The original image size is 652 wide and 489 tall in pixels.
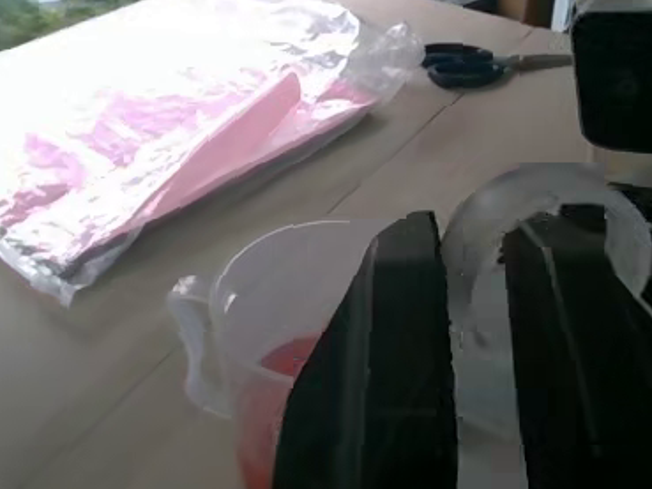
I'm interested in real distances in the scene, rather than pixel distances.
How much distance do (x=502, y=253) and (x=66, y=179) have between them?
426 millimetres

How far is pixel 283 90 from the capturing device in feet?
1.858

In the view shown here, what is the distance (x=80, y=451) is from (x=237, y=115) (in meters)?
0.272

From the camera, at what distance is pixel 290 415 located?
68mm

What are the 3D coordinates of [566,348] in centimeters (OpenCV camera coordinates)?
(2.3, 1.0, 6.8)

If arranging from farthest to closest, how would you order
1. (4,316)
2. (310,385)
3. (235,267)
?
(4,316) > (235,267) > (310,385)

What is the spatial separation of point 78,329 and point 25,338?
0.025 m

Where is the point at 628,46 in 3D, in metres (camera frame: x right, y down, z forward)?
(0.068, -0.044, 0.151)

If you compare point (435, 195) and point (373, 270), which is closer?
point (373, 270)

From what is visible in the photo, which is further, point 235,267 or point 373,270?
point 235,267

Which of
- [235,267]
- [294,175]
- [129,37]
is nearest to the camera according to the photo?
[235,267]

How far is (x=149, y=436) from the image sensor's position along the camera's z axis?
343 millimetres

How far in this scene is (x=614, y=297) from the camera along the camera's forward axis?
0.237 ft

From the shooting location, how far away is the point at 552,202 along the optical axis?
108mm

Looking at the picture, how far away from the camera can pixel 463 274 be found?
0.099m

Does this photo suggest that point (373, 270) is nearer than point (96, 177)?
Yes

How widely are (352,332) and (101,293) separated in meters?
0.369

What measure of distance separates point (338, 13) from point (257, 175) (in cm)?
20.6

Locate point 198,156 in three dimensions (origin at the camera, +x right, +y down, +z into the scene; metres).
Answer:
(-0.083, -0.059, 0.482)

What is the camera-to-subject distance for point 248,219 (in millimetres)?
475

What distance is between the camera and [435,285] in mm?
78

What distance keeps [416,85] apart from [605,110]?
47.5cm

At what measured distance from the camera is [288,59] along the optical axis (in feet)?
2.037
